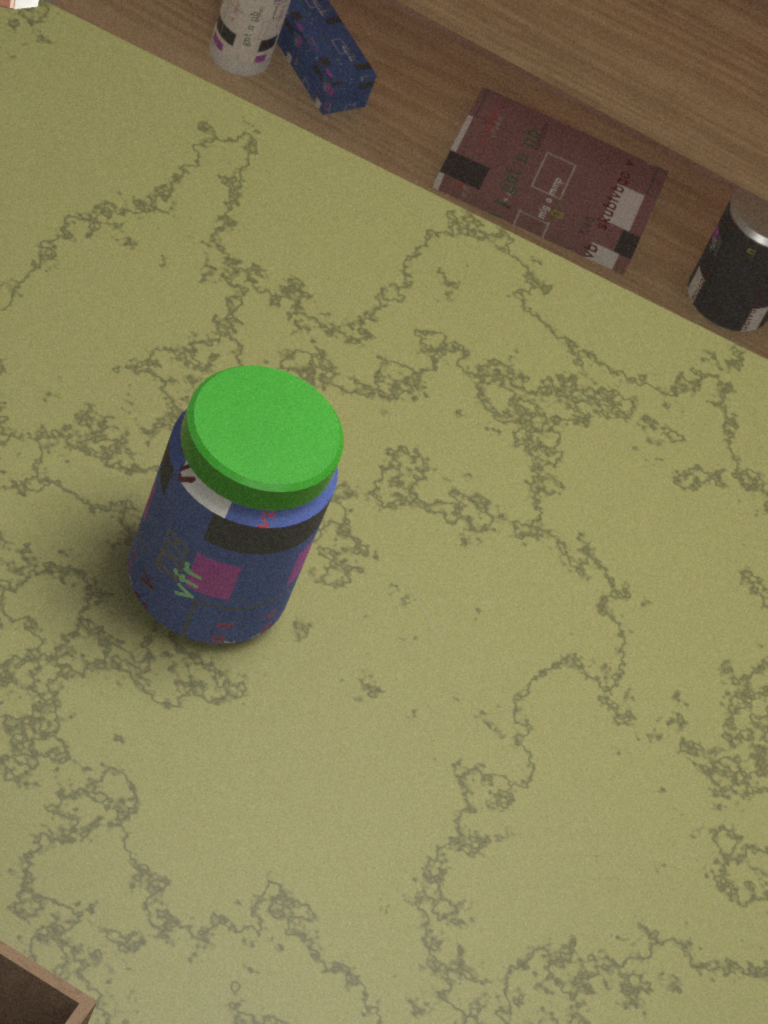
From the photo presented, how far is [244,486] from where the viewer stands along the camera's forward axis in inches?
44.57

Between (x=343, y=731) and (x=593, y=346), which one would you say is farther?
(x=593, y=346)

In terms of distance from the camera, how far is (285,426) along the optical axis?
1151 millimetres

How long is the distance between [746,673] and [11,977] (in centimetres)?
37.1

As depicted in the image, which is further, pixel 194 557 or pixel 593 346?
pixel 593 346

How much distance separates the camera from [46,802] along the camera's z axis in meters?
1.145

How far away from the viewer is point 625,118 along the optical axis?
8.075 ft

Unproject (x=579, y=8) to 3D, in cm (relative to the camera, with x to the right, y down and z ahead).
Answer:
(15.4, -39.8, 252.3)

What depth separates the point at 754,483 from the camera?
1334mm

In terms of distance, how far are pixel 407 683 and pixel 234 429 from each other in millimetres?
138

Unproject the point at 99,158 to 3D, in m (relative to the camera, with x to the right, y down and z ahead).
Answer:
(-0.120, -0.149, 1.346)

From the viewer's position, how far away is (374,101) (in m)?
2.681

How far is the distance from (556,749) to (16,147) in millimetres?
348

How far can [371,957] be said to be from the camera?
1142mm

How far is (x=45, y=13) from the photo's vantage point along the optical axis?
54.72 inches

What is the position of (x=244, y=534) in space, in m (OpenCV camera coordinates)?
(-0.050, 0.008, 1.148)

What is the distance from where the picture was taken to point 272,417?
3.778 feet

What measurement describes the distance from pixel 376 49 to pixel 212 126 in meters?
1.366

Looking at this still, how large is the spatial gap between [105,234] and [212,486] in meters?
0.217

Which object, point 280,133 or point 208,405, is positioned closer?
point 208,405

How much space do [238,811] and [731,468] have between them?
0.955 ft
